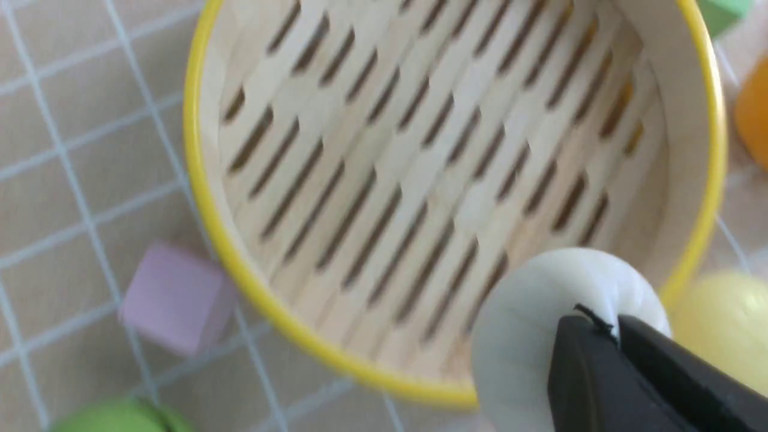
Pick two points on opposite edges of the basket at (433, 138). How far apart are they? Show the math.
Actual span ~ 20.6 cm
Edges: (197, 203), (718, 203)
Span in the image = 718 - 197 = 521 px
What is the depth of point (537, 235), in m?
0.24
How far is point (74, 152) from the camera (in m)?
0.27
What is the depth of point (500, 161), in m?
0.25
